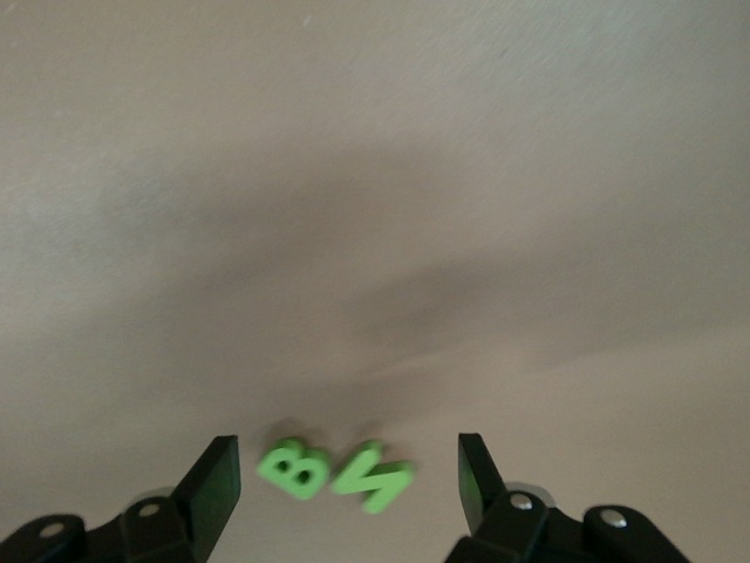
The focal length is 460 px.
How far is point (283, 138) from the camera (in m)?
0.181
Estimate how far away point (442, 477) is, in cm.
23.4
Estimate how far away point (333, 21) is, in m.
0.168
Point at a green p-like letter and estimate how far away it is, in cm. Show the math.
Pixel: (298, 469)
Edges: (271, 450), (324, 483)
Size in pixels = sqrt((324 - 271)**2 + (483 - 450)**2) = 62 px
True size ~ 3.1 cm
Depth = focal length * true size / size in pixels = 460 * 3.1 / 62 = 23.0 cm
